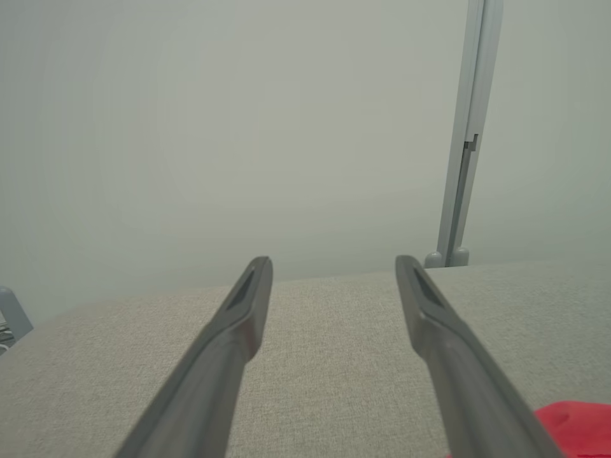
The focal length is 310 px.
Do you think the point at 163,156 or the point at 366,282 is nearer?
the point at 366,282

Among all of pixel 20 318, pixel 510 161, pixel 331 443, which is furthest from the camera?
pixel 20 318

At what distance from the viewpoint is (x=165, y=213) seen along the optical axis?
633mm

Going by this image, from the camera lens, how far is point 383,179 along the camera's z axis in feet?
2.037

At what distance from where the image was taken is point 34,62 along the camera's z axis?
1.734 ft

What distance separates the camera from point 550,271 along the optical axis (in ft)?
1.212

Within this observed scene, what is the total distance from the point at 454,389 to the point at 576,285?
39.7 cm

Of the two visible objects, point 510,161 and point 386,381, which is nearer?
point 386,381

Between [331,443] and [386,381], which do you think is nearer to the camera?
[331,443]

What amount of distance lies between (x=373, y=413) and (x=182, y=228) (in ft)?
1.772

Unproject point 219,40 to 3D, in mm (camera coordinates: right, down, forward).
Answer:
(-138, -307, 527)

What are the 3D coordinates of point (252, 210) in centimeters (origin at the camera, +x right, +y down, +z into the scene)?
(-10.3, -3.7, 63.7)

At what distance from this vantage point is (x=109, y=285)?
0.687 meters

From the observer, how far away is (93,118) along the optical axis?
0.564 meters

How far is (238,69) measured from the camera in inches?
21.39

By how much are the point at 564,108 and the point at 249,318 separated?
2.587ft

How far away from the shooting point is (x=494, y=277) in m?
0.365

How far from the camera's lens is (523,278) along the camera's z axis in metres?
0.354

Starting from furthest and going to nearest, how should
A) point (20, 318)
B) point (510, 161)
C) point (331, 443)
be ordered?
point (20, 318)
point (510, 161)
point (331, 443)

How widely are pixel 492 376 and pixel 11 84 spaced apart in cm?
75.2

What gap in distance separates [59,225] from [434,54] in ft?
2.524

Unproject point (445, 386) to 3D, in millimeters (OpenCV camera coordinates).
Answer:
(31, 35, 63)

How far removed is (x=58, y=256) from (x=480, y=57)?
35.70 inches
